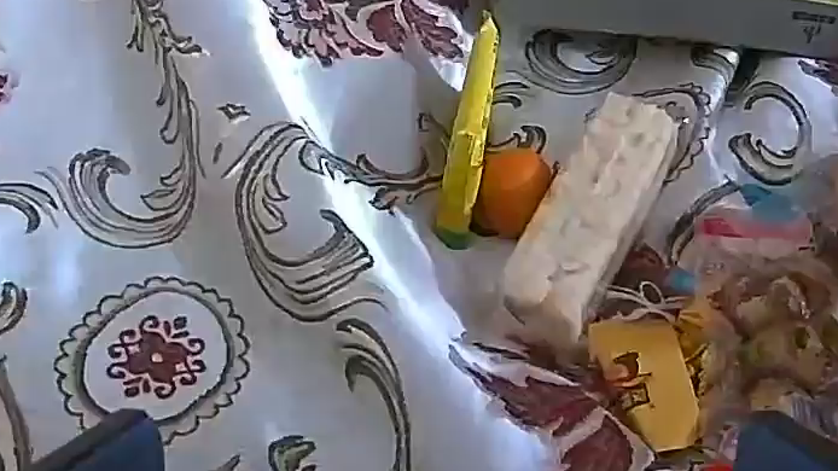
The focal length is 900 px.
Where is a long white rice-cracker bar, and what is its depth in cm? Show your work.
Pixel: (595, 215)
Endpoints: (541, 200), (632, 243)
Span in the image = √((632 − 541)² + (243 − 200)²) = 101 px
Real span ≈ 4.0 cm
Distance = focal length × real span / span in the image = 900 × 4.0 / 101 = 35.6 cm
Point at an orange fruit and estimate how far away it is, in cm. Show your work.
Pixel: (513, 191)
Endpoints: (503, 238), (523, 145)
Span in the image = √((523 − 503)² + (238 − 145)²) = 95 px
Real span ≈ 4.0 cm
Distance = focal length × real span / span in the image = 900 × 4.0 / 95 = 37.9 cm
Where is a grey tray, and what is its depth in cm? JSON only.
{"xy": [795, 16], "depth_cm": 43.1}
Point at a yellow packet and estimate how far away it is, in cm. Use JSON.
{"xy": [469, 137], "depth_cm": 35.3}
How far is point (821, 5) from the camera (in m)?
0.423
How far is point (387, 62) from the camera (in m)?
0.431
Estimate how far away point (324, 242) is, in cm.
30.3
